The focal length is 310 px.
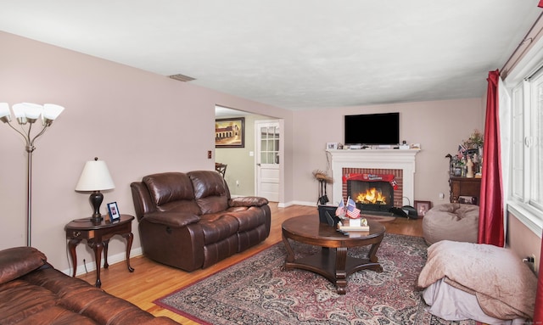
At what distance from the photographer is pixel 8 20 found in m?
2.48

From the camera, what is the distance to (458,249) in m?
2.63

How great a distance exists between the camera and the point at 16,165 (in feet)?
9.23

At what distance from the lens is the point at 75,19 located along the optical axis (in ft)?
8.07

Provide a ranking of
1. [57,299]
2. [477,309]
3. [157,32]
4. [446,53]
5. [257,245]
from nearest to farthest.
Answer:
[57,299], [477,309], [157,32], [446,53], [257,245]

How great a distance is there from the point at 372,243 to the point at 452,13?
6.56ft

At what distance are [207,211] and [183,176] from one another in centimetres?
55

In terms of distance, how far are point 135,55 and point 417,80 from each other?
366 centimetres

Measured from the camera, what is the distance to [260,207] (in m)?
4.24

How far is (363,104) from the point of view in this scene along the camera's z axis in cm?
649

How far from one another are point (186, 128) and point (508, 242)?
407cm

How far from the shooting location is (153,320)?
57.4 inches

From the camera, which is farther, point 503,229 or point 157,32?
point 503,229

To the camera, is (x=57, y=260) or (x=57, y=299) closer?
(x=57, y=299)

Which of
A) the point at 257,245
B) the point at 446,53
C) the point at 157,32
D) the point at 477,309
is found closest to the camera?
the point at 477,309

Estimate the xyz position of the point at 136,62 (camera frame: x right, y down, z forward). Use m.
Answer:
(-1.54, -1.14, 3.56)

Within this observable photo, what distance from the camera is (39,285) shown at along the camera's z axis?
1.91 metres

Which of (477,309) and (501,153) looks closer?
(477,309)

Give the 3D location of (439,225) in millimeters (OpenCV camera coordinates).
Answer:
(2108, 786, 3922)

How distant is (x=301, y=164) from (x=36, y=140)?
5322 millimetres

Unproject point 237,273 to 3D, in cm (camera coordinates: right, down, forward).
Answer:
(-35, 114, 320)

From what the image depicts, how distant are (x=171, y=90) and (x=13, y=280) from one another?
9.46ft

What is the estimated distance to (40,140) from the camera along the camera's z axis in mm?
2965
